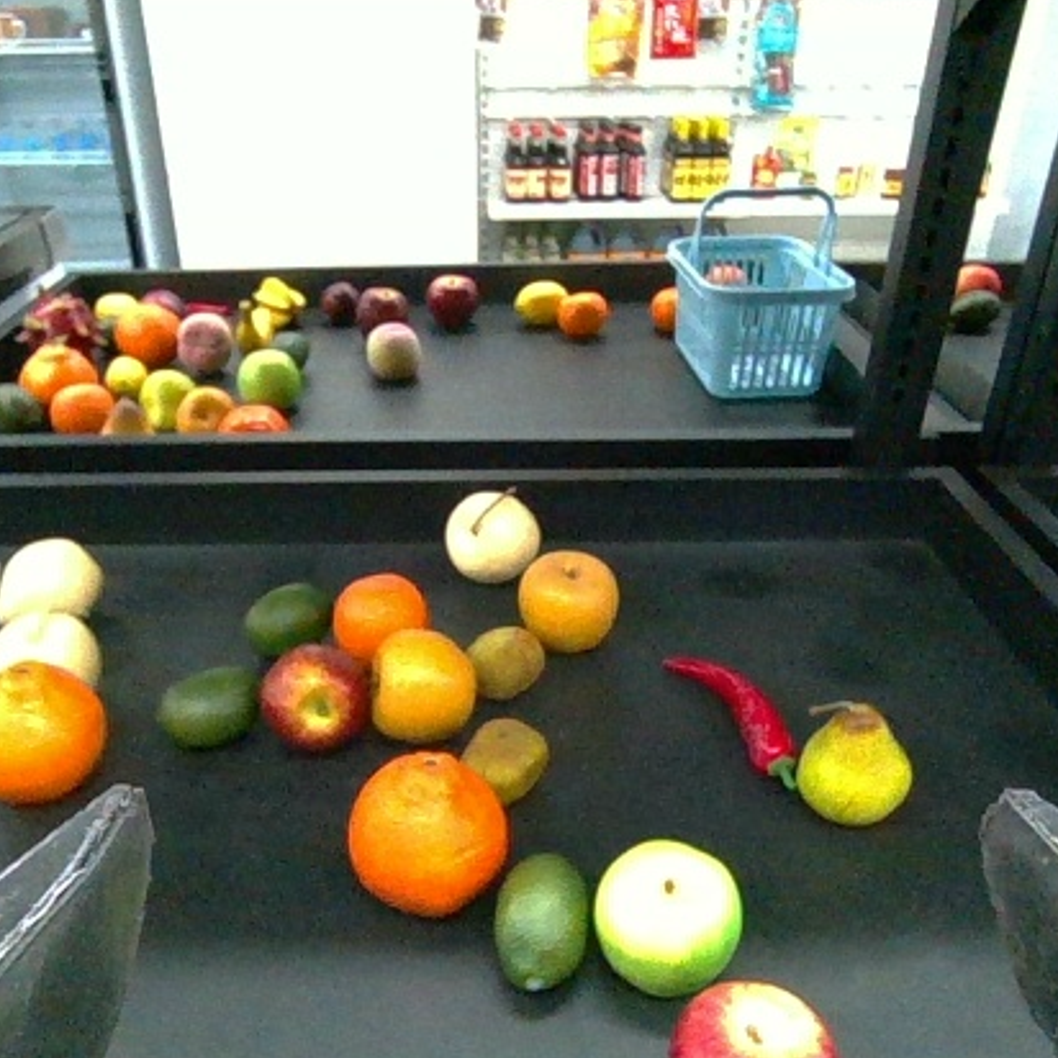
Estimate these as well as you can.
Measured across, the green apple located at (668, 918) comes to eight centimetres.
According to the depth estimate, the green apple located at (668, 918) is fifty-six centimetres from the camera.
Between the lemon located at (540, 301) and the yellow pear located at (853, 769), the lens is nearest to the yellow pear.
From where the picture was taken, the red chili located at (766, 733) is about seventy-five centimetres away.
